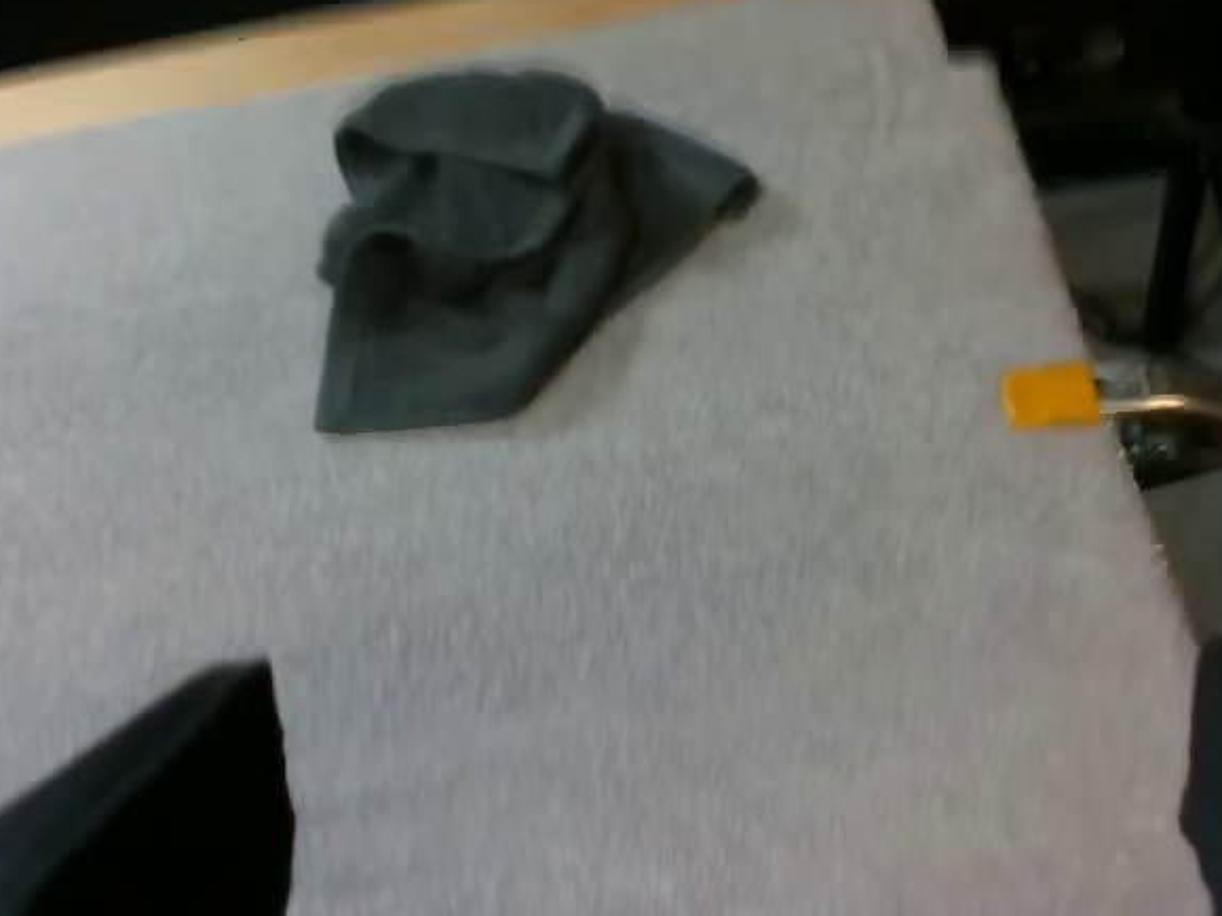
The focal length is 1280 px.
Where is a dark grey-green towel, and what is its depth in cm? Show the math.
Position in the image: (513, 207)
Edges: (324, 249), (682, 255)
Apparent span = √((682 − 324)² + (255 − 249)²) = 358 px
Physical span ≈ 16.2 cm
Depth = focal length × physical span / apparent span = 1280 × 16.2 / 358 = 57.9 cm
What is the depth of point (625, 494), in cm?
51.5
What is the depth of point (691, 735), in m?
0.449
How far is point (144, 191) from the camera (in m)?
0.676
